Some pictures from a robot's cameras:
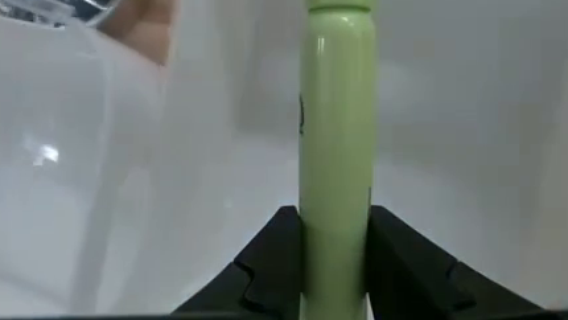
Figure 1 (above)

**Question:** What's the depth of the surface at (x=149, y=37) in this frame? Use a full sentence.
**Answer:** The estimated depth of the surface at (x=149, y=37) from the camera is 0.200m.

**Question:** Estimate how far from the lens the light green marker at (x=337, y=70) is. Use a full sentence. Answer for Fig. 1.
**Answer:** The camera is separated from the light green marker at (x=337, y=70) by 0.086m.

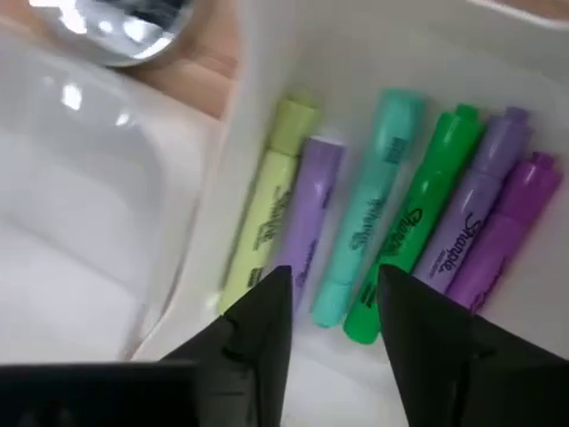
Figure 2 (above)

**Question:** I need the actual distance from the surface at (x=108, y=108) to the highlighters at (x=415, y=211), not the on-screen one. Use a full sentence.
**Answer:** The real-world distance between the surface at (x=108, y=108) and the highlighters at (x=415, y=211) is approximately 0.174m.

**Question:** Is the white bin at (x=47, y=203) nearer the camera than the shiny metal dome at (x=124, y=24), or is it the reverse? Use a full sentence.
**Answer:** Of the white bin at (x=47, y=203) and the shiny metal dome at (x=124, y=24), nearest the camera position is the shiny metal dome.

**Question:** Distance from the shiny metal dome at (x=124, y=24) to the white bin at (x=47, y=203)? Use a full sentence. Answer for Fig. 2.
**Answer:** Taking depth into account, the white bin at (x=47, y=203) and the shiny metal dome at (x=124, y=24) are 0.127m apart.

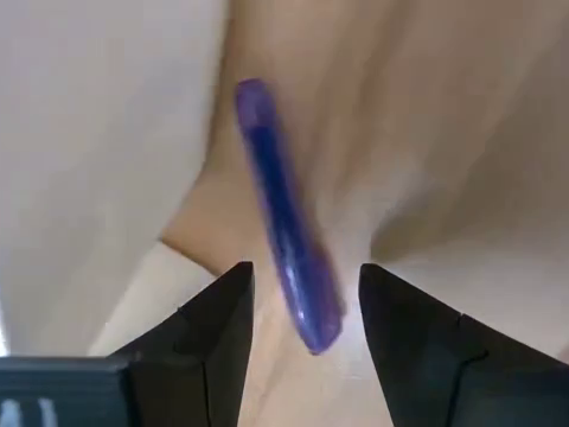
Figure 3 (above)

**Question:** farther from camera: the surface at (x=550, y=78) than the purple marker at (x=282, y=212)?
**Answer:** No.

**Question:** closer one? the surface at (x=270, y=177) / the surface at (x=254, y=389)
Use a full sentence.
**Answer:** Of the surface at (x=270, y=177) and the surface at (x=254, y=389), nearest the camera position is the surface at (x=270, y=177).

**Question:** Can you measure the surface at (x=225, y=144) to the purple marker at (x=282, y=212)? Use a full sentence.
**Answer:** The real-world distance between the surface at (x=225, y=144) and the purple marker at (x=282, y=212) is approximately 0.027m.

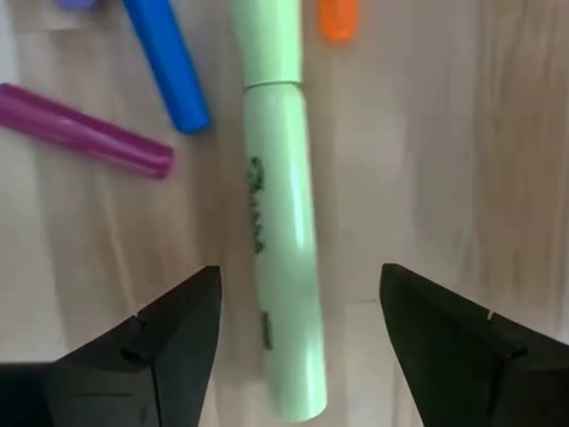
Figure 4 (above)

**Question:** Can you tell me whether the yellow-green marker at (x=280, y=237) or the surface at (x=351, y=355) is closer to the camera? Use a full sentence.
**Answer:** Comparing the yellow-green marker at (x=280, y=237) and the surface at (x=351, y=355), the smaller distance from the camera belongs to the yellow-green marker at (x=280, y=237).

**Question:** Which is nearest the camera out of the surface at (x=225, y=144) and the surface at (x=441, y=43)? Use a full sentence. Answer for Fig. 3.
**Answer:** Between the surface at (x=225, y=144) and the surface at (x=441, y=43), the one that comes first in depth is the surface at (x=441, y=43).

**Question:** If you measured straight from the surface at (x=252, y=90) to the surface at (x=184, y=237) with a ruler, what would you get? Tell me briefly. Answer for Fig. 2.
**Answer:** Straight-line distance, the surface at (x=252, y=90) to the surface at (x=184, y=237): 0.064m.

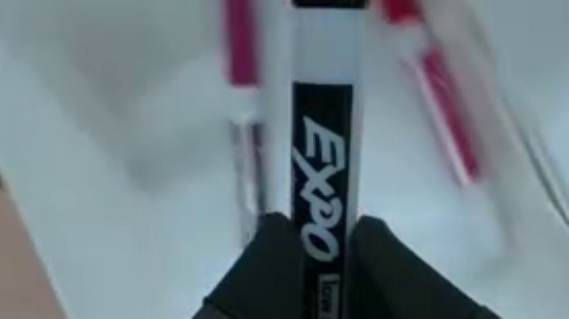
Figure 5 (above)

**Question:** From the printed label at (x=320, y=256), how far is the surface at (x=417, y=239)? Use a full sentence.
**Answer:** distance from the printed label at (x=320, y=256) to the surface at (x=417, y=239) is roughly 0.168m

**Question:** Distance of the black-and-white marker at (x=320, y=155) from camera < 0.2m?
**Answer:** Yes.

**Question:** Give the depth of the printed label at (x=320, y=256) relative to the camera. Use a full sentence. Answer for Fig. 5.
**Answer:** The distance from the camera to the printed label at (x=320, y=256) is 0.093m.

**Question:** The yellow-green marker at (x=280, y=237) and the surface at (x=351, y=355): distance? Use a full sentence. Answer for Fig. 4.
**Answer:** The vector from the yellow-green marker at (x=280, y=237) to the surface at (x=351, y=355) has a length of 0.053m.

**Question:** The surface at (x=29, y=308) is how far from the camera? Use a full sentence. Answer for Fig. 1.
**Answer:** The surface at (x=29, y=308) is at a depth of 0.223m.

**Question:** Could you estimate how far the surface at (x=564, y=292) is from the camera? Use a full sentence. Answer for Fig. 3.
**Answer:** The distance between the camera and the surface at (x=564, y=292) comes out to 0.096m.

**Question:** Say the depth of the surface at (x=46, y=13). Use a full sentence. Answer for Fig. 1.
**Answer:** Seen from the camera, the surface at (x=46, y=13) lies at a depth of 0.193m.

